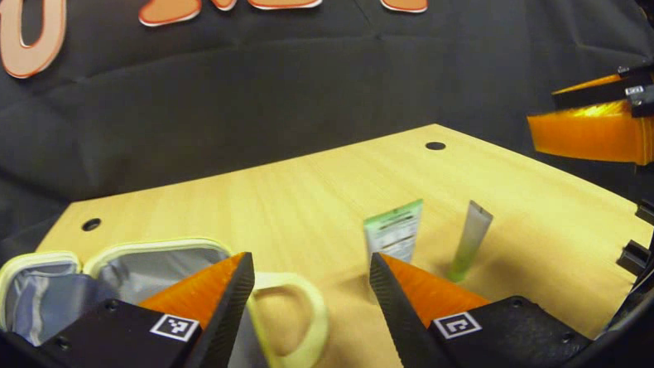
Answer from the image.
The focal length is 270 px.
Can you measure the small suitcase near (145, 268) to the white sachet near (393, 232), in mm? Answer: about 312 mm
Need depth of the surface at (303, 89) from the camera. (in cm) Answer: about 56 cm
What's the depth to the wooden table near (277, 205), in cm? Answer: about 47 cm
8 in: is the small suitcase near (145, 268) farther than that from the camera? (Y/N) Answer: Y
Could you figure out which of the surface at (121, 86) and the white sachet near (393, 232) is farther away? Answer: the surface at (121, 86)
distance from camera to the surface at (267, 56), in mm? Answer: about 478 mm
